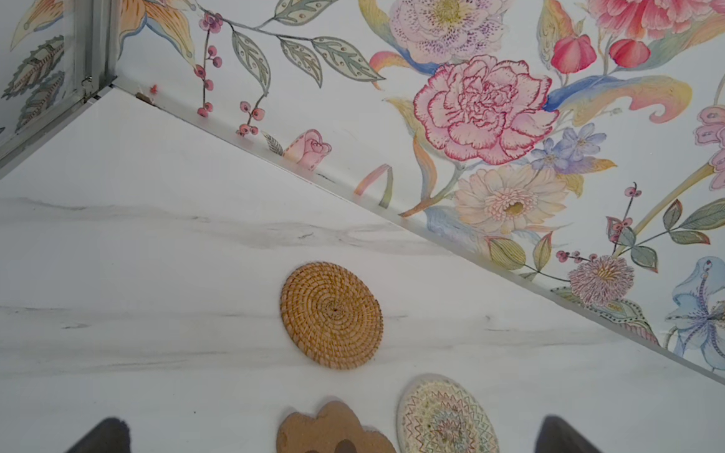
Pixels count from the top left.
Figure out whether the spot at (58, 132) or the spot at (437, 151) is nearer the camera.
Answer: The spot at (58, 132)
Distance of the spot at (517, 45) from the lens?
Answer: 45.1 centimetres
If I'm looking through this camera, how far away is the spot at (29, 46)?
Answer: 39.4 centimetres
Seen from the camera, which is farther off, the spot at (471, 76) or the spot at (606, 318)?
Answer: The spot at (606, 318)
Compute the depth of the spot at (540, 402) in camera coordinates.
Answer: 47.3 centimetres
